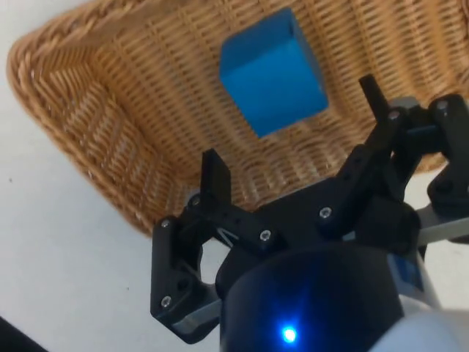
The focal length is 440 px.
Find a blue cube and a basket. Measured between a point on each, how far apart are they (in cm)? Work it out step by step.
Blue cube: pixel (271, 77), depth ≈ 25.5 cm
Basket: pixel (116, 77), depth ≈ 31.8 cm
Gap across the image ≈ 10.6 cm
Depth gap = 31.8 − 25.5 = 6.3 cm
Distance = √(gap across the image² + depth gap²) = √(10.6² + 6.3²) = 12.3 cm
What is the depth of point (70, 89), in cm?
29.4
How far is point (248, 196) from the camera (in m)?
0.35
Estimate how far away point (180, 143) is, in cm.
35.5
